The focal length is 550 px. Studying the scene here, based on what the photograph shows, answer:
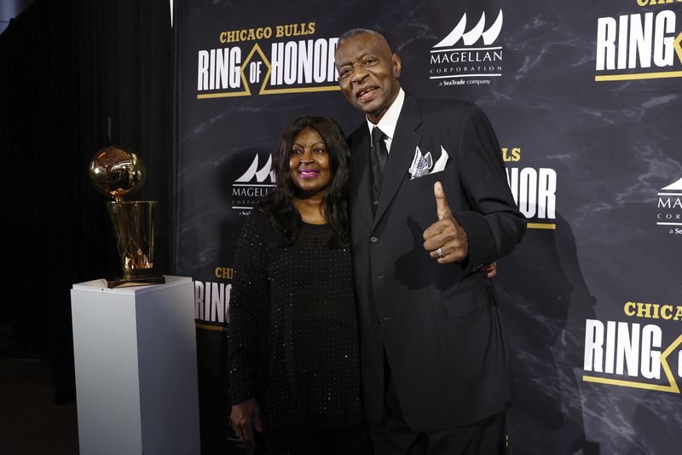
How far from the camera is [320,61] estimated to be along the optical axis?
2.73 m

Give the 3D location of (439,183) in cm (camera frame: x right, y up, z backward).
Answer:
(24, 10, -133)

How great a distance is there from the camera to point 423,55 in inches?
99.9

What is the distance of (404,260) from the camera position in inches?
60.4

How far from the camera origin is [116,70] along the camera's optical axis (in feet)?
11.3

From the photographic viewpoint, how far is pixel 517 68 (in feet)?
7.86

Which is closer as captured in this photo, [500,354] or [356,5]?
[500,354]

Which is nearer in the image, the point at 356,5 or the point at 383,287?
the point at 383,287

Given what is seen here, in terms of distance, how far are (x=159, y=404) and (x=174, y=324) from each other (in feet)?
1.05

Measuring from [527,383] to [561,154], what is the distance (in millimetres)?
1012

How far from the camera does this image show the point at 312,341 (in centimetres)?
164

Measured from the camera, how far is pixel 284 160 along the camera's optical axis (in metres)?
1.70

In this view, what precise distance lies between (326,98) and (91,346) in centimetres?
154

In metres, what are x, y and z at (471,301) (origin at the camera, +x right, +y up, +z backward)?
(0.36, -0.20, -1.52)

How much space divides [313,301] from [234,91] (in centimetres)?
167

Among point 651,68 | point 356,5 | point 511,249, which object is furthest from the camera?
point 356,5

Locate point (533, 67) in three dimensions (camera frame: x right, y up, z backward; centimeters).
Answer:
(83, 69, -238)

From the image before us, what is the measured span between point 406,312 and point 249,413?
60 cm

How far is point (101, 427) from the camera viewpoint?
221 centimetres

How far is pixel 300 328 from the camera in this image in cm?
163

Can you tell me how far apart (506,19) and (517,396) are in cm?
166

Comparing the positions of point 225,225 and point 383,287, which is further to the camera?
point 225,225

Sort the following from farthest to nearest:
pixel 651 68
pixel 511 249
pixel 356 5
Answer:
pixel 356 5, pixel 651 68, pixel 511 249
